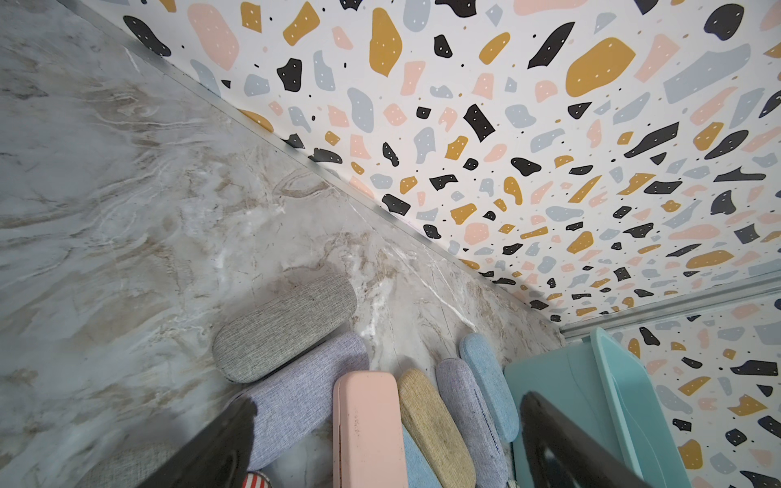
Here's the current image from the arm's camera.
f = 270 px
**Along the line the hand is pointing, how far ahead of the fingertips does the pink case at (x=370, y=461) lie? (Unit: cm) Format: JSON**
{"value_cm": 7.9}

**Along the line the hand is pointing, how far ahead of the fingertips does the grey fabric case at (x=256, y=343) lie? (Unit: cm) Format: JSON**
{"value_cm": 12.7}

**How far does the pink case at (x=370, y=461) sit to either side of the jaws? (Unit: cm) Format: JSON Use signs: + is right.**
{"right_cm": -1.4}

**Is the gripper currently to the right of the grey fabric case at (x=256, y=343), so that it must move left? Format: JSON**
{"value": true}

